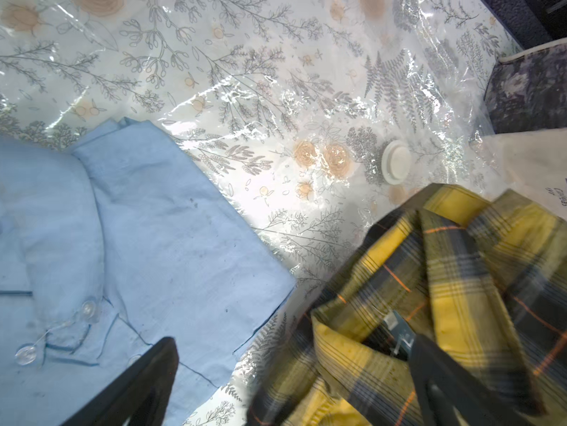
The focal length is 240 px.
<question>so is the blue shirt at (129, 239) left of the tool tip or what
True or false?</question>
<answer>true</answer>
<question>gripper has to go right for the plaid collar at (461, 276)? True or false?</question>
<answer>true</answer>
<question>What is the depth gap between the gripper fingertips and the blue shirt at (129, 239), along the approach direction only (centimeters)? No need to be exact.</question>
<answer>Approximately 12 centimeters.</answer>
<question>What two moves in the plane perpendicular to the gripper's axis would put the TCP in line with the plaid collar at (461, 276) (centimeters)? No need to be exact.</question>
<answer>13 centimeters right, then 3 centimeters down.</answer>
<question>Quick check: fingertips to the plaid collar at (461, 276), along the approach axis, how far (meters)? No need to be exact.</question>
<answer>Approx. 0.08 meters.</answer>
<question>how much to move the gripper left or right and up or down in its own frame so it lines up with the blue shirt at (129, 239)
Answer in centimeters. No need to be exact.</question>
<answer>14 centimeters left, then 3 centimeters down.</answer>
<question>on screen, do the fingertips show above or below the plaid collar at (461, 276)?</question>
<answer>Below.</answer>
